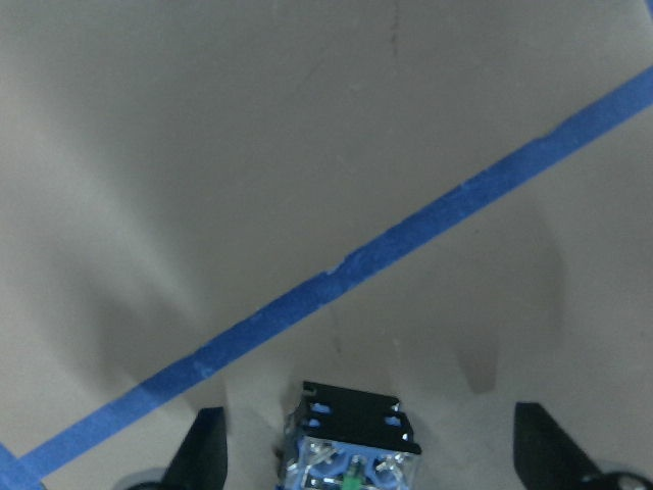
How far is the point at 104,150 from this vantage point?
13.1 centimetres

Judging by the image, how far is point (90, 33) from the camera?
0.406 ft

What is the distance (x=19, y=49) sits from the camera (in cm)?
12.3

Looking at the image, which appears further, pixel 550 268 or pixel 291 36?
pixel 550 268

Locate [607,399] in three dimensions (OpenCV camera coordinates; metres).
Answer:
(0.097, 0.053, 0.164)

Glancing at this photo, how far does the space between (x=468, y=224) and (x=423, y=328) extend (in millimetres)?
36

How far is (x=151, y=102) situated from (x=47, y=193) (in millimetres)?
39

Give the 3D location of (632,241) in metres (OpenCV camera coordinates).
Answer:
(0.096, -0.002, 0.150)

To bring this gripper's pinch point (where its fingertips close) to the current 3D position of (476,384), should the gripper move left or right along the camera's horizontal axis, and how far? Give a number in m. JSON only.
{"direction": "right", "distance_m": 0.037}

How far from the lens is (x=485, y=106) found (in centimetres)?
13.6

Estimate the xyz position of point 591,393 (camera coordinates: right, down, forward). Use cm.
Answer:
(9.0, 5.1, 16.3)

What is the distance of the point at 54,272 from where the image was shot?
0.454ft

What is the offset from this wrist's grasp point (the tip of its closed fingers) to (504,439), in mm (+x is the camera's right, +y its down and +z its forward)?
(49, 10, 4)

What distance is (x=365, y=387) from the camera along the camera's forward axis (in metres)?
0.155

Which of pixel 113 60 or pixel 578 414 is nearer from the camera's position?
pixel 113 60

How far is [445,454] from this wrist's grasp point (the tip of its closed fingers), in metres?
0.032

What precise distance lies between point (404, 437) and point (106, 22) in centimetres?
14.0

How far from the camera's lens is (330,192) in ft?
0.455

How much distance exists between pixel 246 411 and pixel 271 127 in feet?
0.297

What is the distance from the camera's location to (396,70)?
0.132 meters

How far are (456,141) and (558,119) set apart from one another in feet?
0.101

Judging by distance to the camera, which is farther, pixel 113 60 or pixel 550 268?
pixel 550 268

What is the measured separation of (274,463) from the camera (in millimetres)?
160

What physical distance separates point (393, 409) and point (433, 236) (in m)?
0.056
